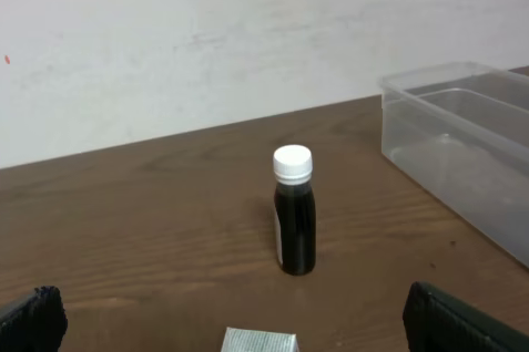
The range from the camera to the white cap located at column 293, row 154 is 28.0 cm.
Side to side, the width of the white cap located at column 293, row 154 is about 2.9 cm.
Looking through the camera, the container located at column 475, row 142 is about 31.1 cm away.
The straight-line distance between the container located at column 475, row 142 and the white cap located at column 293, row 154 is 16.8 cm.
